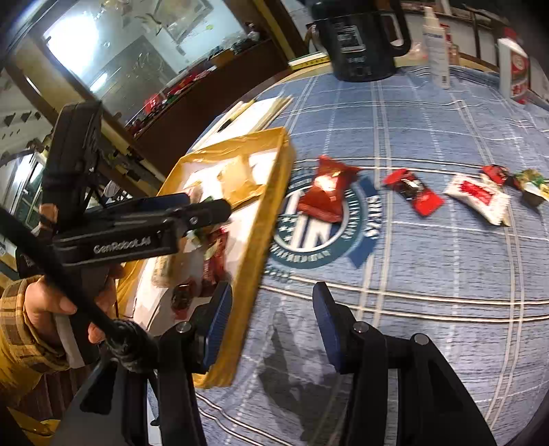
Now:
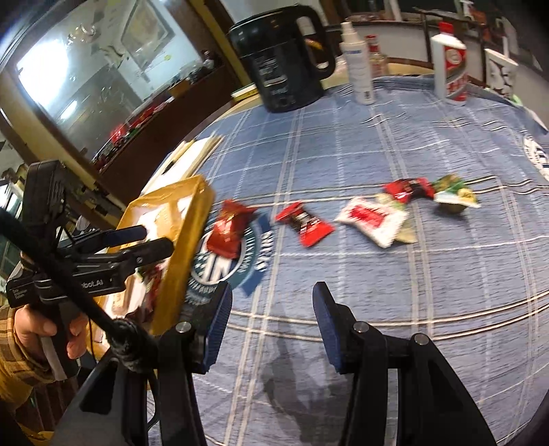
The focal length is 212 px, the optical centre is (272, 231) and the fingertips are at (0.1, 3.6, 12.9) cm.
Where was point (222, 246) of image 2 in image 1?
[322, 206]
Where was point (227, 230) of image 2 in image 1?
[332, 187]
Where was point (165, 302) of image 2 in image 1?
[245, 270]
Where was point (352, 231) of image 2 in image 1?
[460, 206]
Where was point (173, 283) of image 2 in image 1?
[257, 247]
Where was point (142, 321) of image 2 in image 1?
[197, 296]
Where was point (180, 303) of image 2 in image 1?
[259, 274]
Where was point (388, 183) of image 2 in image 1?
[483, 166]
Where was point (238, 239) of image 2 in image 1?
[341, 200]
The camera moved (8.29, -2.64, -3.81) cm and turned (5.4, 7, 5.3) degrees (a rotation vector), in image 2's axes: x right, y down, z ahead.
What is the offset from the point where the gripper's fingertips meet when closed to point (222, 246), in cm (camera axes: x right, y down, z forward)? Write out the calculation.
Match in image 1: (322, 206)
Lens distortion: small
Corrected for the turn = (322, 206) rotated by (-5.4, -7, -5.3) degrees = (294, 223)
Disparity in x = 294 − 222 = 72 px
Pixels from centre = 294 − 272 = 22 px
Depth = (focal length × move right − pixels from centre × move ahead) / disparity = (212 × 8.29 − 22 × (-3.81)) / 72 = (1757.48 − (-83.82)) / 72 = 1841.3 / 72 = 25.6 cm
Right of the camera ≈ -6.2 cm
Down from the camera ≈ 1.8 cm
From the fingertips = (right, down, depth) − fingertips = (-6.2, 1.8, 25.6) − (0.1, 3.6, 12.9) = (-6.3, -1.8, 12.7) cm
Would the fingertips close on that exact spot? no
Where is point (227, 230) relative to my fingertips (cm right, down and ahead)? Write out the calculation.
Match in image 1: (332, 187)
Lens distortion: small
Corrected for the turn = (332, 187) rotated by (-5.4, -7, -5.3) degrees = (301, 204)
Disparity in x = 301 − 227 = 74 px
Pixels from centre = 301 − 272 = 29 px
Depth = (focal length × move right − pixels from centre × move ahead) / disparity = (212 × 8.29 − 29 × (-3.81)) / 74 = (1757.48 − (-110.49)) / 74 = 1867.97 / 74 = 25.2 cm
Right of the camera ≈ -5.5 cm
Down from the camera ≈ -0.2 cm
From the fingertips = (right, down, depth) − fingertips = (-5.5, -0.2, 25.2) − (0.1, 3.6, 12.9) = (-5.6, -3.8, 12.3) cm
Would the fingertips close on that exact spot? no
